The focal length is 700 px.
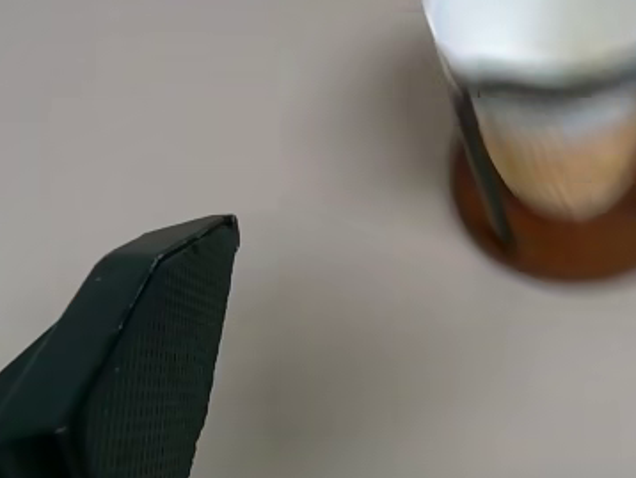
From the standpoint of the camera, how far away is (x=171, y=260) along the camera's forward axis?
0.081 meters

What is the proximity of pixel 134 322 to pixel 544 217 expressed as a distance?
222mm

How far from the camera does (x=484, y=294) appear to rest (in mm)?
272

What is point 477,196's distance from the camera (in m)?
0.283

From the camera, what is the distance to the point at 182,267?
84 mm

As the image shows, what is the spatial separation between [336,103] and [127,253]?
0.841 feet

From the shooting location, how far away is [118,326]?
69mm

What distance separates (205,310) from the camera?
0.093 metres

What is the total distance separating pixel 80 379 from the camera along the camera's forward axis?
0.064 m

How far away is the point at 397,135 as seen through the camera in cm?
31.2

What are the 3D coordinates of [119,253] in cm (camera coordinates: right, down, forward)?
(-2.3, 0.2, 8.4)

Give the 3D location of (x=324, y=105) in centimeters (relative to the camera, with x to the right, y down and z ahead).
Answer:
(0.3, -6.3, 33.1)

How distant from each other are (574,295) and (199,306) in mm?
204

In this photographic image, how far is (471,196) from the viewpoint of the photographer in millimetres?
285

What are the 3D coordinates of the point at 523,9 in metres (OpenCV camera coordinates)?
(0.071, -0.079, 0.232)
